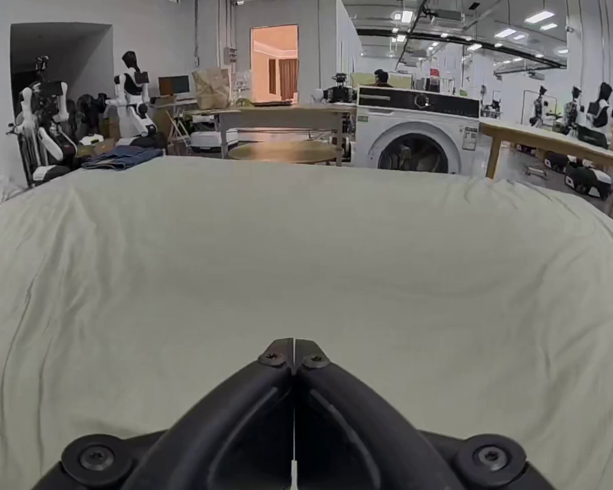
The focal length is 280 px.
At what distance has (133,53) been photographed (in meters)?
2.691

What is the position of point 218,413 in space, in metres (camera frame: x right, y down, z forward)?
(-0.025, 0.050, 0.072)

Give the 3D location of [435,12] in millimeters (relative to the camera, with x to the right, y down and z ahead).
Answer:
(3771, -6388, 5661)

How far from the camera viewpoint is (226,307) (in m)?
0.320

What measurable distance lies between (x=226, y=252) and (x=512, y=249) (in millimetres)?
491

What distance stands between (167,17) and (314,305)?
6.539 m

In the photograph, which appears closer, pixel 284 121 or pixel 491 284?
pixel 491 284

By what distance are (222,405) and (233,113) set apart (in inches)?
61.07

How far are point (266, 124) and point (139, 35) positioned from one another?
474.4 centimetres

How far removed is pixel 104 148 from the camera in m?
2.512

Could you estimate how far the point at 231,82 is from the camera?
1449 mm

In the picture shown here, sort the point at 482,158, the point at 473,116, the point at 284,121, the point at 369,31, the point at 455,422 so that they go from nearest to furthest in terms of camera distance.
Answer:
the point at 455,422, the point at 473,116, the point at 482,158, the point at 284,121, the point at 369,31

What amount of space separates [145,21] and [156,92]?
1.485m

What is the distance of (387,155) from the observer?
129.0cm

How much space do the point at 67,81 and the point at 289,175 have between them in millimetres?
6095

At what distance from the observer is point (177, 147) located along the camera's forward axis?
4.044 m

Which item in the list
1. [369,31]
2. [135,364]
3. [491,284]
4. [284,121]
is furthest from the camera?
[369,31]

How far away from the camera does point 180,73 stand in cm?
484.0

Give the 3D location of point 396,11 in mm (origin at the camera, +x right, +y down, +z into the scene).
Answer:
(2751, -6663, 6121)

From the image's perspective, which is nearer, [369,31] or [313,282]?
[313,282]

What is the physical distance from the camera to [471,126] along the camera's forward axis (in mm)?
1087

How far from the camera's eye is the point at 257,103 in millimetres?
1463
